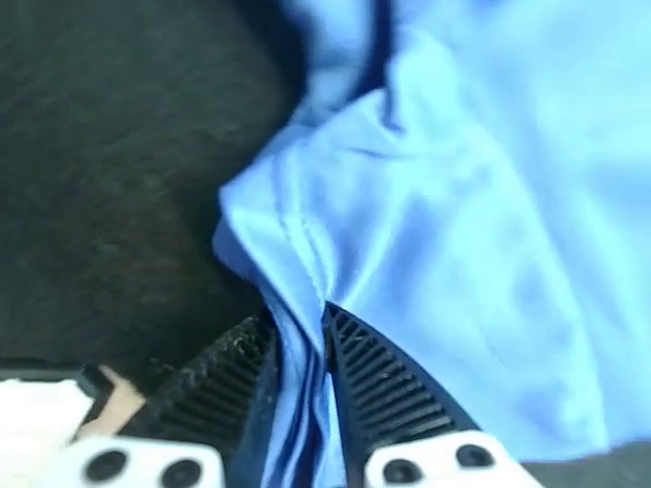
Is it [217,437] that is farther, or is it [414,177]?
[414,177]

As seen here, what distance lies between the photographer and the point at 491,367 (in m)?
0.145

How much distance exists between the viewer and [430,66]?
11.7 cm

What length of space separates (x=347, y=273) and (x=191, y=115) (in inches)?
2.26

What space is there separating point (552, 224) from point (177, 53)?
0.369ft

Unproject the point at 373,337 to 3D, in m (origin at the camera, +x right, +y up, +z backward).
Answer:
(0.013, -0.024, -0.111)

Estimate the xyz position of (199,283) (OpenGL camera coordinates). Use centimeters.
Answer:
(-3.5, -1.3, -13.4)

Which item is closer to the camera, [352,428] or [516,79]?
[352,428]

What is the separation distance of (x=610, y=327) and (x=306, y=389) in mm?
100

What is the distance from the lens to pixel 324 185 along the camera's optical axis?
0.392ft

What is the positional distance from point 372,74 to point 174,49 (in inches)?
1.89

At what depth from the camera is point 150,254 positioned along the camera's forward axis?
0.129m

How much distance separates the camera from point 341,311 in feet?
0.396

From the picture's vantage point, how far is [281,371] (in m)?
0.117

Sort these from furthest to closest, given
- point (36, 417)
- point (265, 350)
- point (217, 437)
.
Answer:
point (36, 417), point (265, 350), point (217, 437)

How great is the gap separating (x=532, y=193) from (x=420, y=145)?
0.038 metres

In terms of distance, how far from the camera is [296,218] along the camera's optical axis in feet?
0.390

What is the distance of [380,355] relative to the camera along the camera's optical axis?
4.13 inches

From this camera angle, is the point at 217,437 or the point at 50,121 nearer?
the point at 217,437

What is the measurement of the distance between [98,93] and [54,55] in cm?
1.2

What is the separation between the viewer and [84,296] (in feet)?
0.433

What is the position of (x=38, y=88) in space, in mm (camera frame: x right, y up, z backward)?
(-68, 36, -112)

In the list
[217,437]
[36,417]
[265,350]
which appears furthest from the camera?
[36,417]
